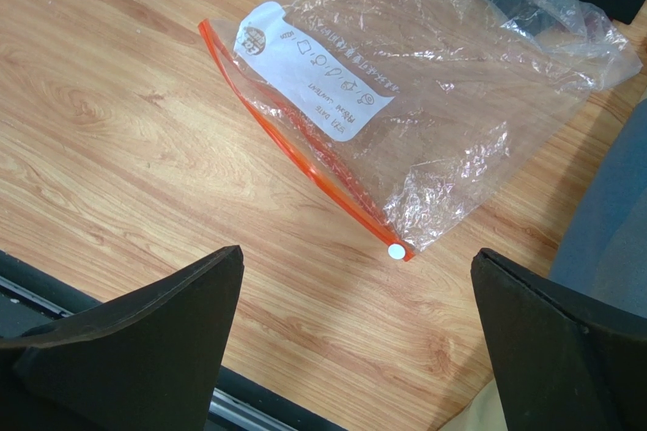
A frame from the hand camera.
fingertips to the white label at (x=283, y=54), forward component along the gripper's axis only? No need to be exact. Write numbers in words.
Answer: twenty-one centimetres
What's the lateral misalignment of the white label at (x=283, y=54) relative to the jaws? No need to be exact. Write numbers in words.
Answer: six centimetres to the left
